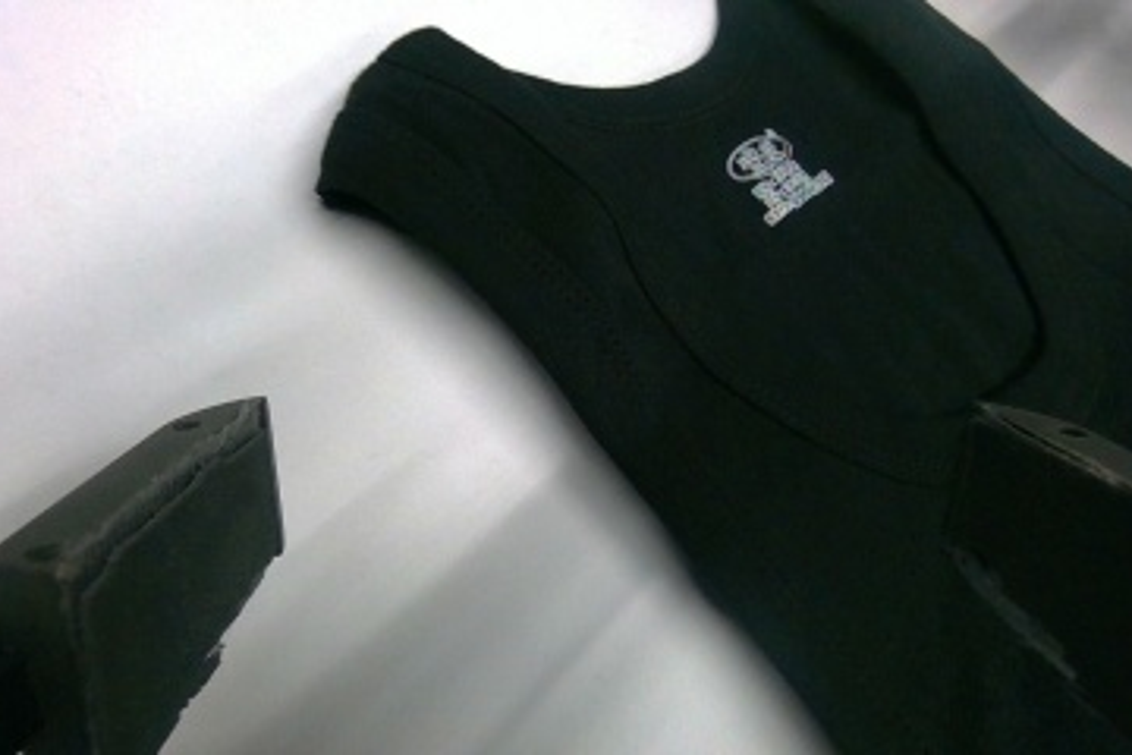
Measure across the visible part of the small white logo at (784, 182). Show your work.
Physical size ≈ 2.3 cm
Edge pixels: (751, 139), (803, 206)
Size in pixels = sqrt((803 - 751)^2 + (206 - 139)^2) = 85 px
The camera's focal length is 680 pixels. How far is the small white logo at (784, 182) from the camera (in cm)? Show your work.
Distance from the camera = focal length * physical size / size in pixels = 680 * 2.3 / 85 = 18.4 cm
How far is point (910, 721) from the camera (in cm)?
13.4
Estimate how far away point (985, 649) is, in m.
0.140
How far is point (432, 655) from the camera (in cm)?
11.9
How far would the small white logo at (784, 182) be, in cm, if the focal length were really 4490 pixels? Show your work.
Distance from the camera = focal length * physical size / size in pixels = 4490 * 2.3 / 85 = 121.5 cm
